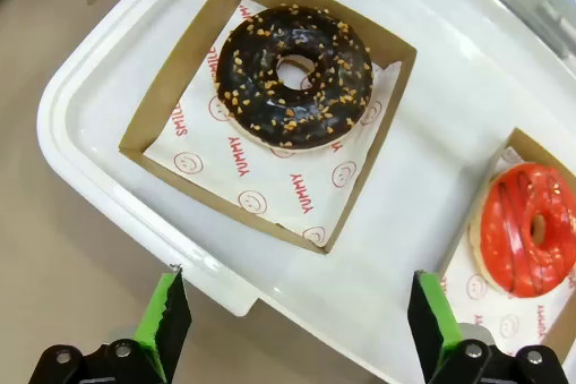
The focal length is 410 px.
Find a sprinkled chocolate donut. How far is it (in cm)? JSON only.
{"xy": [306, 119], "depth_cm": 21.9}
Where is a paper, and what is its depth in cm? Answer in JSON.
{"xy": [298, 190], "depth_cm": 24.5}
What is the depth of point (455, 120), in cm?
27.1
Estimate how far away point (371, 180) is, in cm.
25.7
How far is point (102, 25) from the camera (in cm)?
22.6
